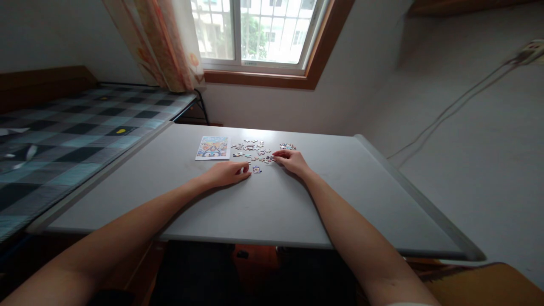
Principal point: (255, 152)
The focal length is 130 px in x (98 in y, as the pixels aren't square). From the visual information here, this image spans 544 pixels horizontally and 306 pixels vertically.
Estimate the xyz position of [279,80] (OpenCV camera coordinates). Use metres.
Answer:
(0.187, -0.756, 1.060)

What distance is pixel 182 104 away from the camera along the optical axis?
926mm

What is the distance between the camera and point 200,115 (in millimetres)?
1247

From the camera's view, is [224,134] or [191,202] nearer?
[191,202]

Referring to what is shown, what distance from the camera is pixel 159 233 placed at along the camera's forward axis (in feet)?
0.836

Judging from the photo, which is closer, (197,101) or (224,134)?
(224,134)

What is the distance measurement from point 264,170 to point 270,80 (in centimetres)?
107.1

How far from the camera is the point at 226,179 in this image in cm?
32.2

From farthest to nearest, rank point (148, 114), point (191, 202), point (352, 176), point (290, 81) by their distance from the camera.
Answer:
1. point (290, 81)
2. point (148, 114)
3. point (352, 176)
4. point (191, 202)

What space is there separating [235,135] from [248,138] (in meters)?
0.056

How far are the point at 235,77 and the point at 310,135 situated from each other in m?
0.945

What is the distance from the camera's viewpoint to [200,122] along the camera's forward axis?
131.2 centimetres

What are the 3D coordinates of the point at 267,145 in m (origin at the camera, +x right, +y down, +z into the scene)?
(0.040, -0.038, 0.489)

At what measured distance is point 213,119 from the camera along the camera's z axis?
139.5 cm

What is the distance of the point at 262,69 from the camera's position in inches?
41.70

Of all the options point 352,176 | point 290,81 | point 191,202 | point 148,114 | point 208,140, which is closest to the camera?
point 191,202

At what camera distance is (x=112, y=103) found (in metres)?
0.883

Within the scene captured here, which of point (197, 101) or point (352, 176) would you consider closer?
point (352, 176)

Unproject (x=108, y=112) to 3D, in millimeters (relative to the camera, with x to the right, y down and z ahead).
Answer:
(-884, -320, 806)

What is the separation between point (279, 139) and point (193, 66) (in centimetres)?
104.9

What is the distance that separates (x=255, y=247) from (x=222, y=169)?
0.754 metres

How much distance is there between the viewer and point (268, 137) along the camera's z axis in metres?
0.529

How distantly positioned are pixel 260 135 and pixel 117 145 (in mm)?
616
